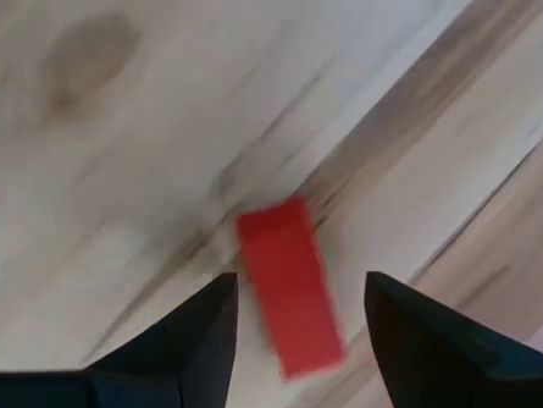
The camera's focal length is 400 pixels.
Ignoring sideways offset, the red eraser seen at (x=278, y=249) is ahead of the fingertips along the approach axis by 0.3 in.
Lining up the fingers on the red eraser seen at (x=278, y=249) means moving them 0.3 in left and 0.3 in up.
